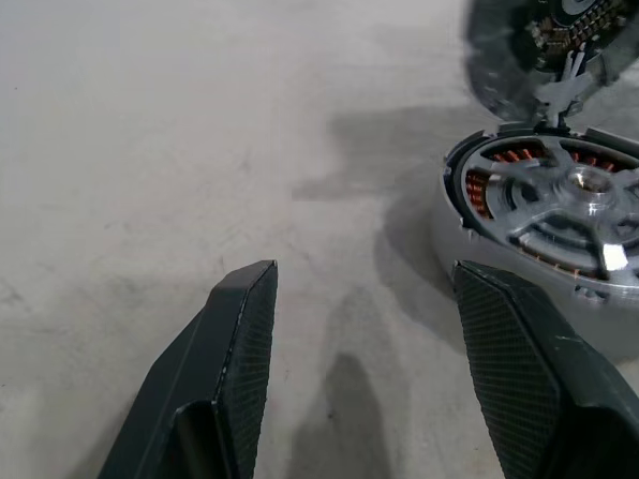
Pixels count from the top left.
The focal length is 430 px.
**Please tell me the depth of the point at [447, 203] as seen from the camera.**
5.4 in.

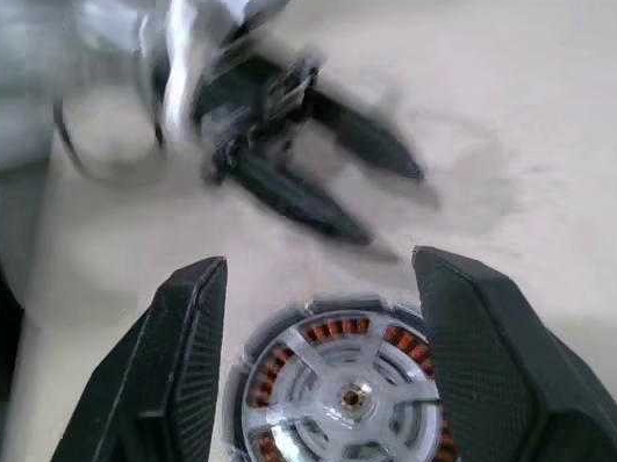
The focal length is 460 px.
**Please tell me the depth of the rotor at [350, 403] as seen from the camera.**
6.7 in.

